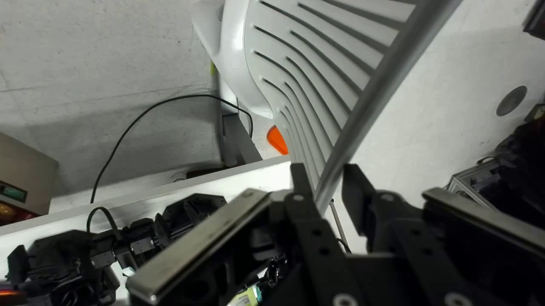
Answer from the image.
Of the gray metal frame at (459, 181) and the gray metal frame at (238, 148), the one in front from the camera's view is the gray metal frame at (238, 148).
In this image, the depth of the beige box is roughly 39.4 inches.
